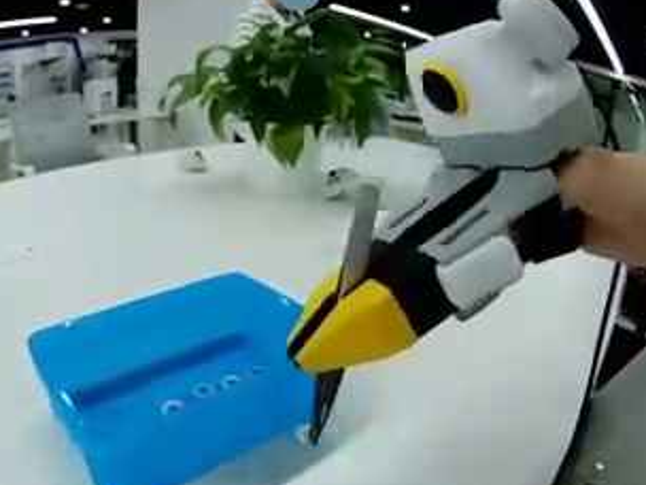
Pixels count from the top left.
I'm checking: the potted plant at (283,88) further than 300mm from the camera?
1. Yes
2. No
1
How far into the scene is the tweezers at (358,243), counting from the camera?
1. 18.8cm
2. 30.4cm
1
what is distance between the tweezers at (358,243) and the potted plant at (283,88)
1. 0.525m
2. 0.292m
1
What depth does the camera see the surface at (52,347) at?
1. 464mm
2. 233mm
2
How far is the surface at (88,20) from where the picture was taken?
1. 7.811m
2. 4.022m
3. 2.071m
2
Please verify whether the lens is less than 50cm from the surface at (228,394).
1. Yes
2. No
1
